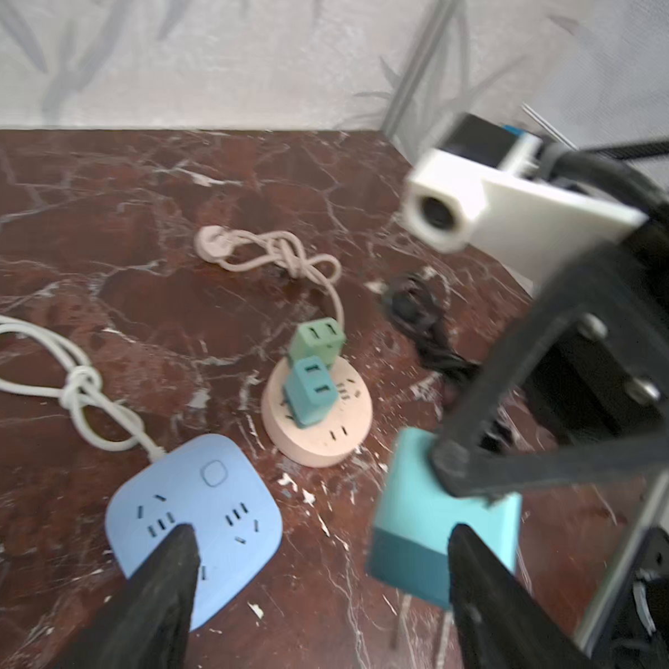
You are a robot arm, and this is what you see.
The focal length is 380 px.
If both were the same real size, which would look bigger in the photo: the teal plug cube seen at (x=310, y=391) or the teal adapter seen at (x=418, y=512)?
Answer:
The teal adapter.
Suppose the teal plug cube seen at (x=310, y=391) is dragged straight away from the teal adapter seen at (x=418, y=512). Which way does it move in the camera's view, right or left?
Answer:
Left.
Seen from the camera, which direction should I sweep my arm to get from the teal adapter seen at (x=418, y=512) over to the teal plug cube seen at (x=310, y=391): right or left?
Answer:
Left.
